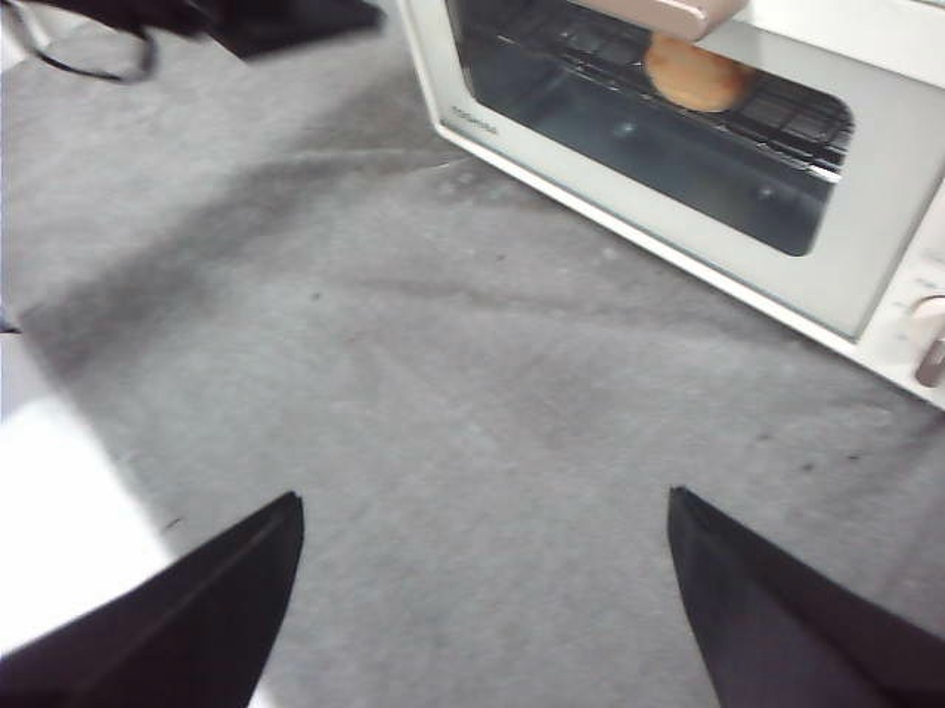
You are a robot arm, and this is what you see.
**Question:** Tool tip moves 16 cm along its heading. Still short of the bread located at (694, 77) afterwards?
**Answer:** yes

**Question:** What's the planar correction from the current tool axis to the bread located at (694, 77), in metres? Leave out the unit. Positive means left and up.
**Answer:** [-0.103, 0.079]

